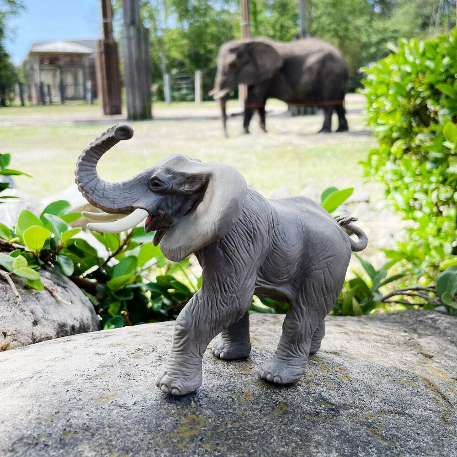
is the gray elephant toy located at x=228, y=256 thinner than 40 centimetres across Yes.
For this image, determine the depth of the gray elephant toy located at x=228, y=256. 45.1 centimetres.
